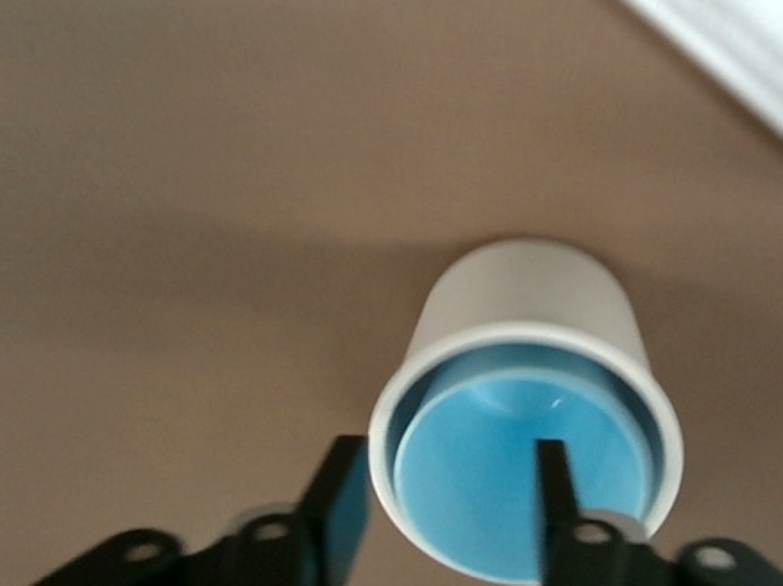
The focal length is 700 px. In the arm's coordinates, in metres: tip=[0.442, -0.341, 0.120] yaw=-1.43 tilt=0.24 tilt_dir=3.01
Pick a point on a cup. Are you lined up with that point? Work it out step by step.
Cup: at (524, 352)
Spot straight below the gripper: (485, 293)
Error right in the image ≈ 0.017 m
Error up in the image ≈ 0.016 m (measured in the arm's xy plane; from this camera angle, the point appears below the landing spot)
Image right, in the arm's axes = (cos(yaw), sin(yaw)) = (cos(-1.43), sin(-1.43)) = (0.140, -0.990)
Image up, in the arm's axes = (-sin(yaw), cos(yaw)) = (0.990, 0.140)
Move = error right · image right + error up · image up = 0.017 · (0.140, -0.990) + 0.016 · (0.990, 0.140) = (0.018, -0.015) m
Goal = tip + move = (0.442, -0.341) + (0.018, -0.015) = (0.460, -0.356) m
Length of the move = √(0.018² + (-0.015)²) = 0.023 m
Lined up (within 0.02 m)? 0.023 ≥ 0.02, so no
